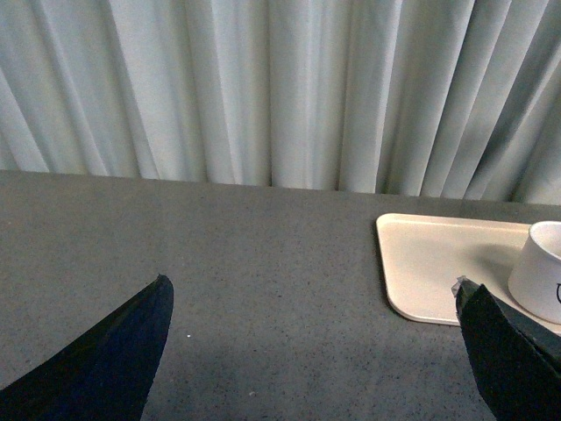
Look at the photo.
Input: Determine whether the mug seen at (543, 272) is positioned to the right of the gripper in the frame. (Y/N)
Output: Y
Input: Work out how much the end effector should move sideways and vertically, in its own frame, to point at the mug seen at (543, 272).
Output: right 0.274m, down 0.168m
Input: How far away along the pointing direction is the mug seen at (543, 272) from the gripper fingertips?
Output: 0.213m
